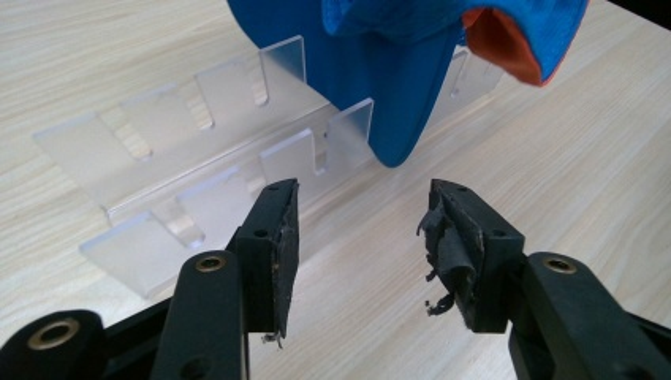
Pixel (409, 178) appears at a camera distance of 24 cm.
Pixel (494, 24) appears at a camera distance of 12 cm.
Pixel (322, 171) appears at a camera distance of 20 cm.
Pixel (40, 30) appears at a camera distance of 29 cm.
